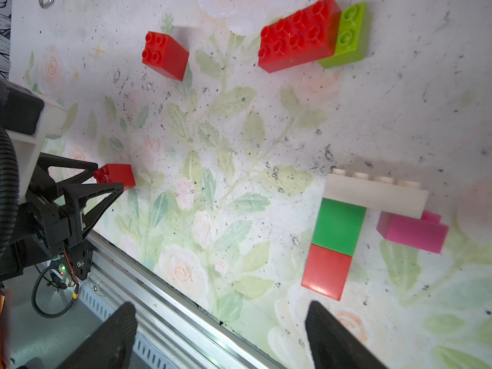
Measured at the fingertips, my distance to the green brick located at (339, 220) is 12 cm.
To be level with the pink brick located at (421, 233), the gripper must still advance 6 cm.
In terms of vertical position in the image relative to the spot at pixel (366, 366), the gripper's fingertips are further up.
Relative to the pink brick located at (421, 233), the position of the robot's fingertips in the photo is lower.
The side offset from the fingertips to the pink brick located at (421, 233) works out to 14 cm right.
